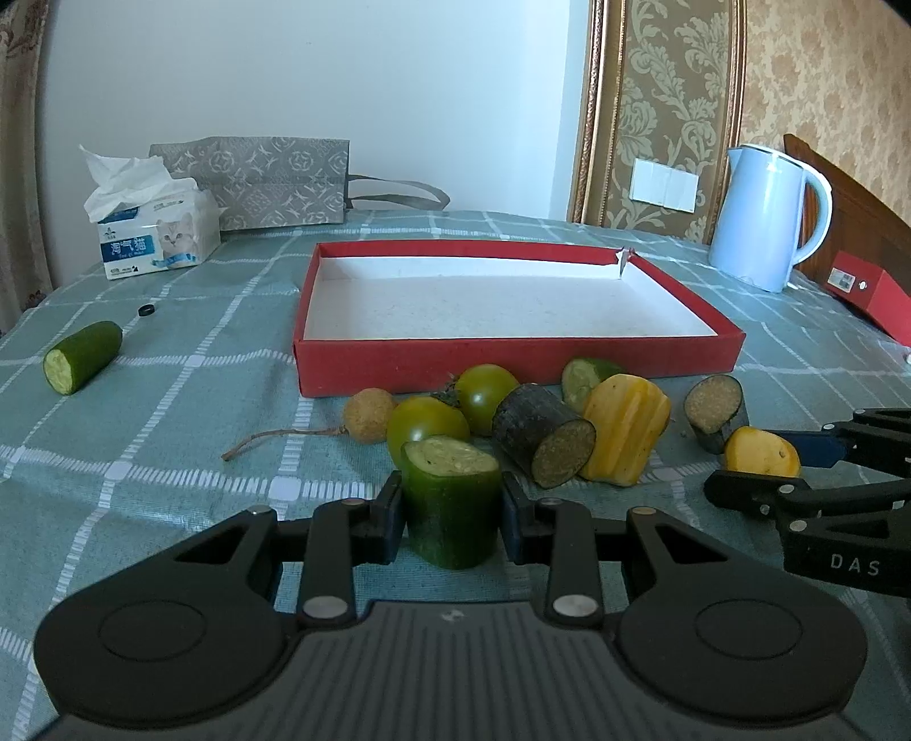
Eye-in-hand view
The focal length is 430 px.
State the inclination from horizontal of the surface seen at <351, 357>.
87°.

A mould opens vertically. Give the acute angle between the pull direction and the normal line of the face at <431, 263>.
67°.

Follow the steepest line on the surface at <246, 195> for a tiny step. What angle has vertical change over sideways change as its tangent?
63°.

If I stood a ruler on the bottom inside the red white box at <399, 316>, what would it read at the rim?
3.2 cm.

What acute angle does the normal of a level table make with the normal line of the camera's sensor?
58°.

